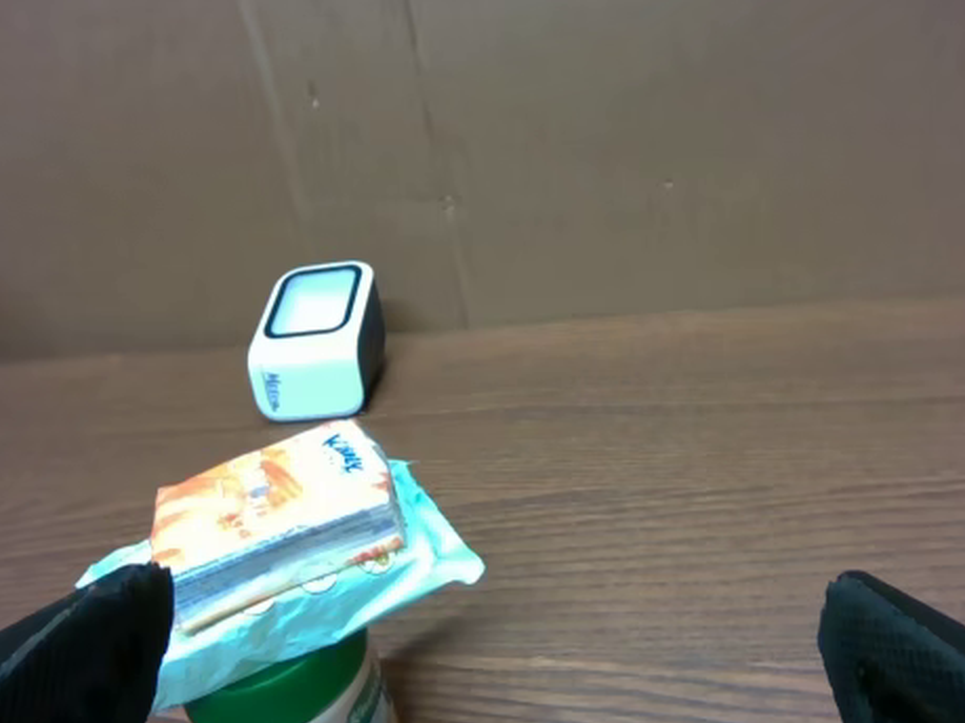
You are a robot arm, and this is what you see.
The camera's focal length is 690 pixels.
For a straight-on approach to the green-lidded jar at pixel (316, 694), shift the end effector 6.0 centimetres left and 12.1 centimetres down.
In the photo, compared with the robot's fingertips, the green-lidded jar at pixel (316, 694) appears lower.
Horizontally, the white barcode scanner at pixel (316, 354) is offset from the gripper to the left.
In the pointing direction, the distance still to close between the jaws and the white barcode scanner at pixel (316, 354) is 38.9 centimetres.
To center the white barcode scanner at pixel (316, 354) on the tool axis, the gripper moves 13.9 centimetres left and 14.1 centimetres down.
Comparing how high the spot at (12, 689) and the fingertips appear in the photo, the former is lower.
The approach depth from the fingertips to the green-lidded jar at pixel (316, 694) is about 8.2 centimetres.
